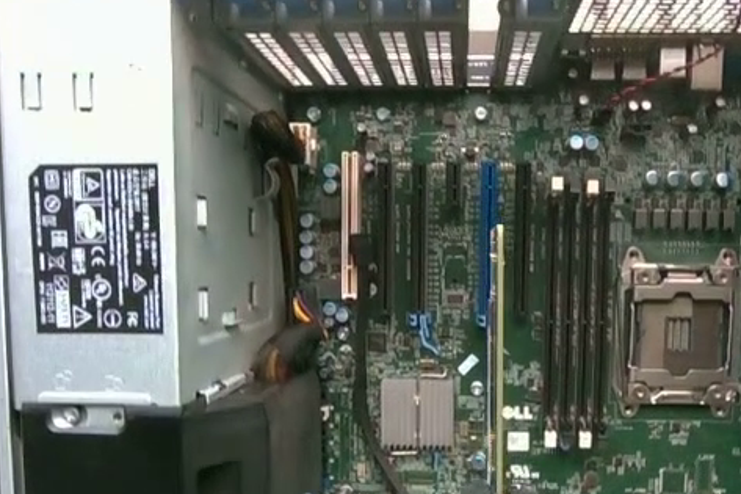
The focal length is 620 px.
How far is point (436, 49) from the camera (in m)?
0.295
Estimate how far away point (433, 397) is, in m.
0.376
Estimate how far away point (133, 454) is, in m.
0.237
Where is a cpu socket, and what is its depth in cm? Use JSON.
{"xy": [679, 311], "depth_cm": 37.0}
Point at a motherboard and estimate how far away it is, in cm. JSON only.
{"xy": [599, 273], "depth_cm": 37.0}
